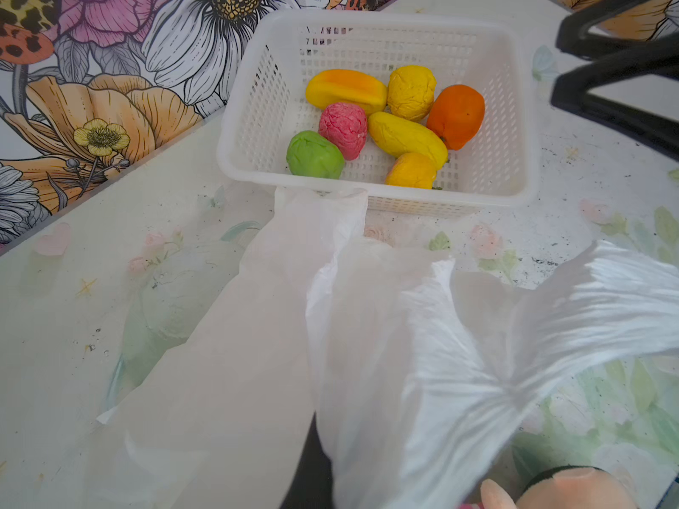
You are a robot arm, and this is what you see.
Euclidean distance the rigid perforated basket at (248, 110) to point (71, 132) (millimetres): 256
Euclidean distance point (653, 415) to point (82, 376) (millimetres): 650
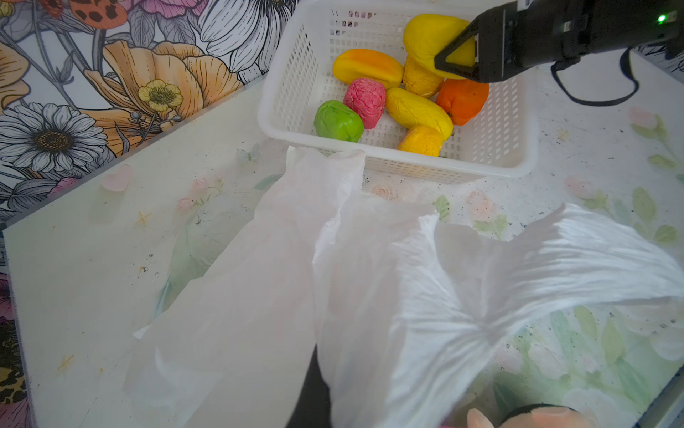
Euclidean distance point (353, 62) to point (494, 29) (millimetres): 226
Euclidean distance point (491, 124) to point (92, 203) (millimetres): 660
